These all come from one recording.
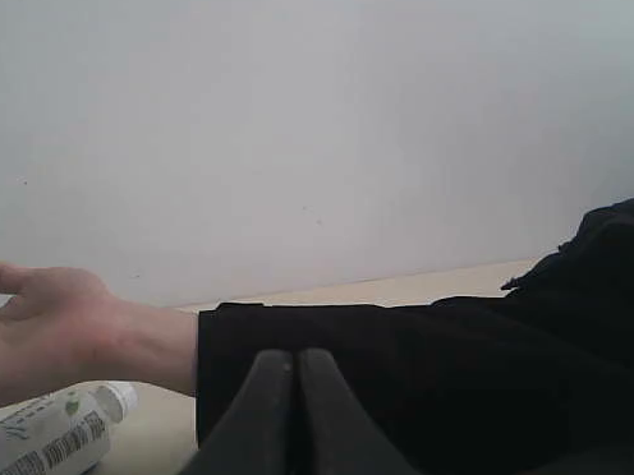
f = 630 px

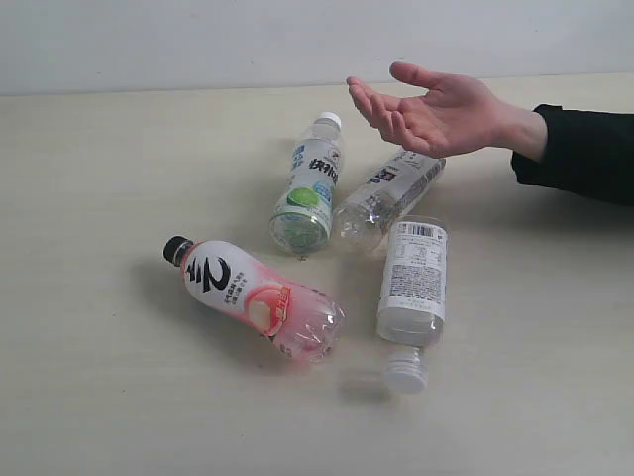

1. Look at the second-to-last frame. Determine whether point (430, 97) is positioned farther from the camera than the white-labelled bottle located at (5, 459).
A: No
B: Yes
B
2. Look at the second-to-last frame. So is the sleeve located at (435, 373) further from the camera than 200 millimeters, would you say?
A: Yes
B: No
A
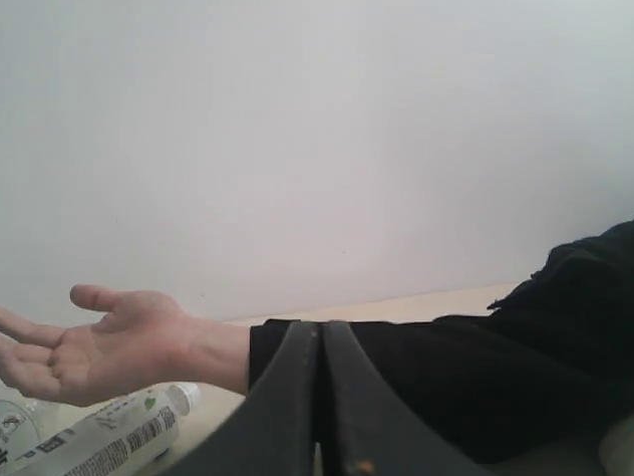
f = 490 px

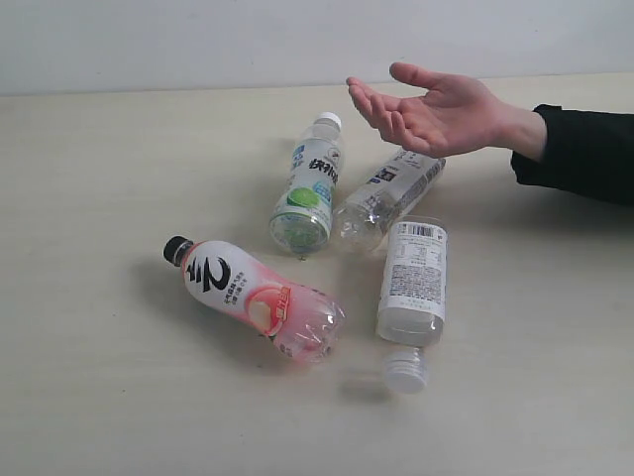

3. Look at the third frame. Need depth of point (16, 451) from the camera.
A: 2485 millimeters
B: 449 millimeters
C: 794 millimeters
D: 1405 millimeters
B
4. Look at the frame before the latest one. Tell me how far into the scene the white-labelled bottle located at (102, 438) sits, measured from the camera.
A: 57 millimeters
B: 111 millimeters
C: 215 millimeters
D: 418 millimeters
D
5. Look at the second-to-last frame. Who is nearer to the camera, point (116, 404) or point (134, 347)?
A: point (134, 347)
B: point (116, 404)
A
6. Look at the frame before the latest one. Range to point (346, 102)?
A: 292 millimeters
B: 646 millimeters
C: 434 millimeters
B
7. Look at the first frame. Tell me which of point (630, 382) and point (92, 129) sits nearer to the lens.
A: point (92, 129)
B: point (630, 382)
B
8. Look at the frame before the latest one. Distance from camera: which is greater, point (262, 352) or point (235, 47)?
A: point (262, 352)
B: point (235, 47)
B
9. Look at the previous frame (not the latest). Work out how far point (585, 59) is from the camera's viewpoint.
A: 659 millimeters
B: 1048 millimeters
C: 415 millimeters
A
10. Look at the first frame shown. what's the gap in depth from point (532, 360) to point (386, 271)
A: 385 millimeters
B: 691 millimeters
A
